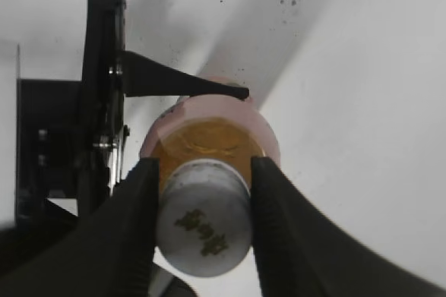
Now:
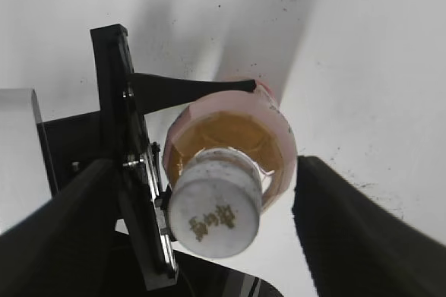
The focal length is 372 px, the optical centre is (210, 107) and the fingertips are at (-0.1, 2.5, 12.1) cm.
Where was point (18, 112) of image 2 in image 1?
out of view
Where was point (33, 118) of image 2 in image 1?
[15, 78]
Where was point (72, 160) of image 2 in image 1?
[40, 128]
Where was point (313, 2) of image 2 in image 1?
[313, 21]
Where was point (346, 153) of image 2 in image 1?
[308, 178]
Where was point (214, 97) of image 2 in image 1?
[210, 99]
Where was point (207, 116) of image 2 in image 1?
[202, 119]
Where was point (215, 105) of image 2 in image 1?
[211, 108]
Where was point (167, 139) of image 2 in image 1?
[151, 130]
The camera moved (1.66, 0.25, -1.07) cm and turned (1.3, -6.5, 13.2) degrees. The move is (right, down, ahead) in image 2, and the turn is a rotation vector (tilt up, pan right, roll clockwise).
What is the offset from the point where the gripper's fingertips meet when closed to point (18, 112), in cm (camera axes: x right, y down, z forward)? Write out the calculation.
Match in image 1: out of view, so can't triangulate
Estimated depth: about 14.5 cm
Right of the camera = (x - centre x) * depth / focal length = (18 - 210) * 14.5 / 372 = -7.5 cm
Down from the camera = (y - centre y) * depth / focal length = (112 - 107) * 14.5 / 372 = 0.2 cm
Offset = (right, down, depth) - fingertips = (-7.5, 0.2, 14.5) - (-0.1, 2.5, 12.1) = (-7.4, -2.3, 2.4) cm
Would closing now pinch that exact spot? no
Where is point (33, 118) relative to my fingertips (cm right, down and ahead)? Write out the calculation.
Match in image 1: (15, 78)
Lens distortion: small
Without the rotation = (15, 78) rotated by (-1.3, 6.5, -13.2) degrees = (65, 126)
Shift in x = 65 - 33 = 32 px
Pixels from centre = 65 - 210 = -145 px
Depth = (focal length * move right - pixels from centre * move ahead) / shift = (372 * 1.66 - (-145) * (-1.07)) / 32 = (617.52 - 155.15) / 32 = 462.37 / 32 = 14.4 cm
Right of the camera = (x - centre x) * depth / focal length = (33 - 210) * 14.4 / 372 = -6.9 cm
Down from the camera = (y - centre y) * depth / focal length = (118 - 107) * 14.4 / 372 = 0.4 cm
Offset = (right, down, depth) - fingertips = (-6.9, 0.4, 14.4) - (-0.1, 2.5, 12.1) = (-6.8, -2.1, 2.3) cm
Would closing now pinch that exact spot? no
